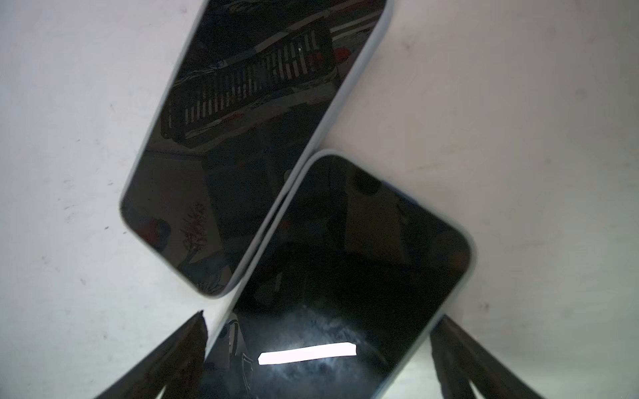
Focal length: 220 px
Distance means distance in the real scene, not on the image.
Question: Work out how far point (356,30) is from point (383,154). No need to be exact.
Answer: 5 centimeters.

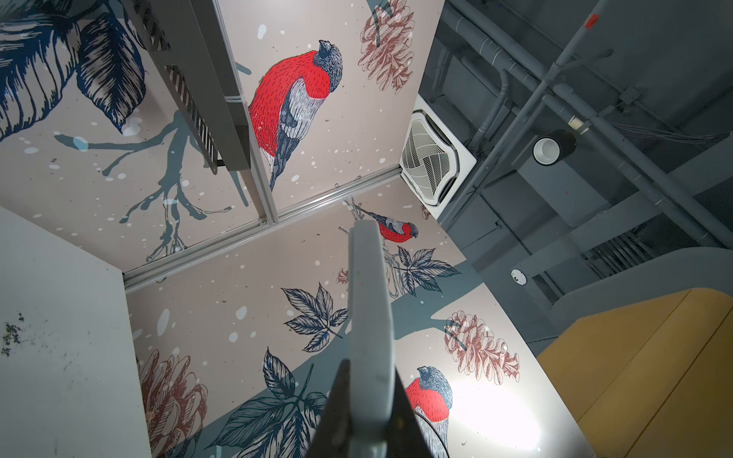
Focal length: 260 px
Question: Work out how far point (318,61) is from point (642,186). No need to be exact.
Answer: 181 centimeters.

